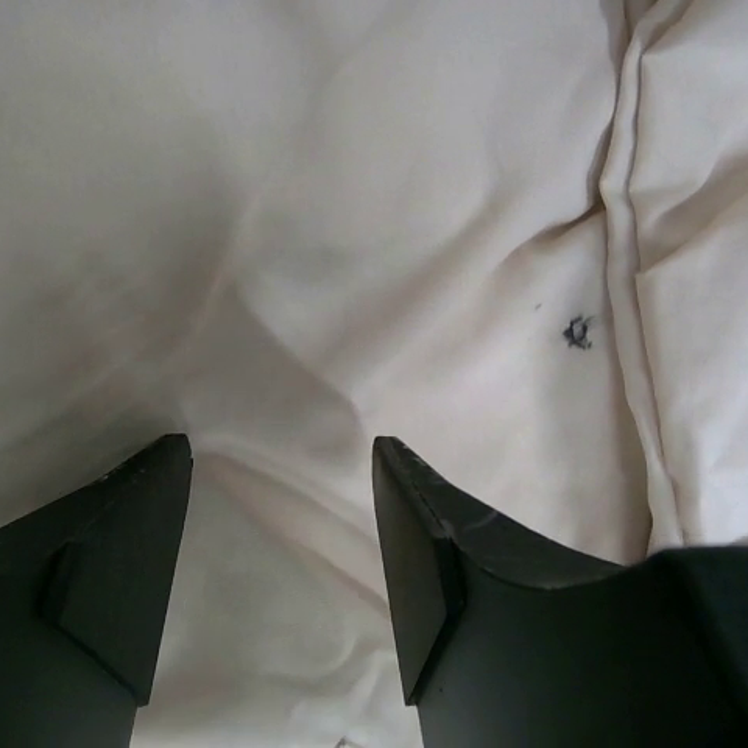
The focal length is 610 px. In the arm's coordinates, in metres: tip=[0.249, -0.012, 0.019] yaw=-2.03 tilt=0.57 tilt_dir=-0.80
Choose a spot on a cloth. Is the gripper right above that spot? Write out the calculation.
Cloth: pixel (402, 234)
Spot straight below the gripper: (279, 426)
Error right in the picture ~ 0.030 m
Error up in the picture ~ 0.050 m
Picture right, in the arm's axes = (cos(yaw), sin(yaw)) = (cos(-2.03), sin(-2.03)) = (-0.443, -0.896)
Picture up, in the arm's axes = (-sin(yaw), cos(yaw)) = (0.896, -0.443)
Move = error right * picture right + error up * picture up = 0.030 * (-0.443, -0.896) + 0.050 * (0.896, -0.443) = (0.032, -0.049) m
Goal = tip + move = (0.249, -0.012) + (0.032, -0.049) = (0.281, -0.061) m
Length of the move = sqrt(0.032**2 + (-0.049)**2) = 0.059 m
Lined up (within 0.02 m)? 0.059 >= 0.02, so no
